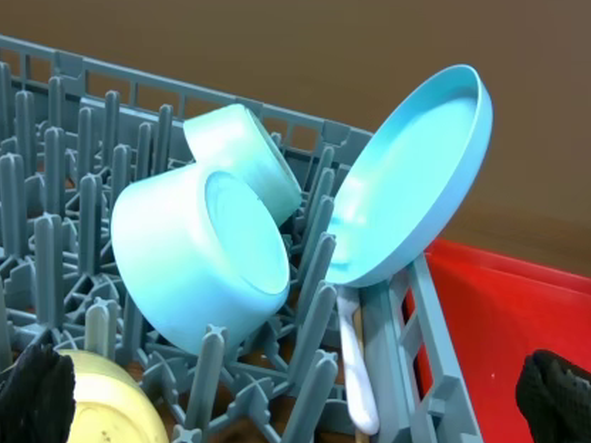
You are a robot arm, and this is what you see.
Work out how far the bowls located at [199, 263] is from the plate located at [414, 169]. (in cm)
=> 20.9 centimetres
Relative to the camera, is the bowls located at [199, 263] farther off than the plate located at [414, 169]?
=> no
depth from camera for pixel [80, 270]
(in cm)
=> 32.1 centimetres
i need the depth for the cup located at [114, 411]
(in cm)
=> 13.7 centimetres
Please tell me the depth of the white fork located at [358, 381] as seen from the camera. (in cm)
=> 27.4 centimetres
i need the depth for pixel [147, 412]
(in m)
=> 0.142 metres
